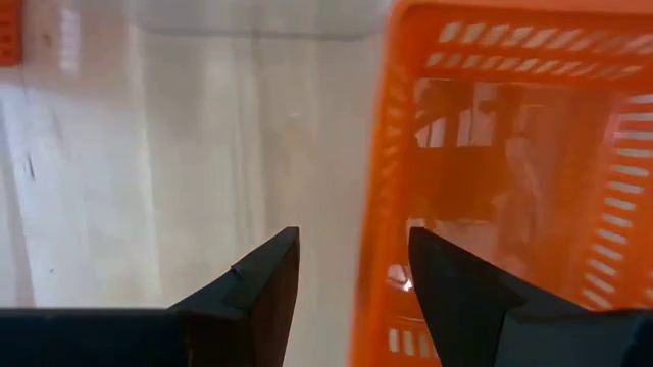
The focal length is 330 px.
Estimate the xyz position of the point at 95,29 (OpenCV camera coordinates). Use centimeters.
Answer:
(-11.5, -7.8, 16.1)

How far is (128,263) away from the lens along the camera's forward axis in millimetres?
185

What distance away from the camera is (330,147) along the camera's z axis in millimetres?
157

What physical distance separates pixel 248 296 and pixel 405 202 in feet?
0.358

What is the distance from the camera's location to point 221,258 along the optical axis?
0.579 ft

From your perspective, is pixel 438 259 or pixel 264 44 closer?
pixel 438 259

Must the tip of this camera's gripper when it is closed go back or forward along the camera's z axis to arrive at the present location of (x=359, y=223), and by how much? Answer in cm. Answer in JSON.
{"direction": "forward", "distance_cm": 5.3}

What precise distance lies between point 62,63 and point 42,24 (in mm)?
20

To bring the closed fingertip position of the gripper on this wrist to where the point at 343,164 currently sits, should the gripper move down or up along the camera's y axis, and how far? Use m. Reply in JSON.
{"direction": "up", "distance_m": 0.029}

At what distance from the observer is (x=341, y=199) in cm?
16.1

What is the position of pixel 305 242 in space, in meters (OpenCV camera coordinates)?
(-0.012, 0.028, 0.168)

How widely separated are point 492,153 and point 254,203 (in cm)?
11.6

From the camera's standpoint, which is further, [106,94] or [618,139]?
[106,94]

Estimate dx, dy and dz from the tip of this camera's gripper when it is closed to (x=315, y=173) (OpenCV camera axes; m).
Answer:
(-0.016, -0.025, 0.051)

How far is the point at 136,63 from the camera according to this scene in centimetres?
16.2

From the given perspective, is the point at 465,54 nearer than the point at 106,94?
Yes

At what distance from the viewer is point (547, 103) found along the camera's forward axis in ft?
0.471

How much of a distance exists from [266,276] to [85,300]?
0.188 metres

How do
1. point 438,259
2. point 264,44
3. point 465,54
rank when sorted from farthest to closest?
point 264,44 > point 465,54 > point 438,259

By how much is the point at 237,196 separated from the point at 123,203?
0.065 metres

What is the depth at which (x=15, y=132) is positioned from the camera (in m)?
0.179

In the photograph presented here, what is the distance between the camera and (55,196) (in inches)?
7.20

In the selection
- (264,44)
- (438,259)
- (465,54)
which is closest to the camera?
(438,259)

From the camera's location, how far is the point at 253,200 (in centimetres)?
16.7

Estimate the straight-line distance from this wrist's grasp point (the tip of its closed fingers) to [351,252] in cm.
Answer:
5.8

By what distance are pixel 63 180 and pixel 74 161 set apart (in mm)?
14

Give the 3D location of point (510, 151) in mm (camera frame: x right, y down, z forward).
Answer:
(82, -16, 148)
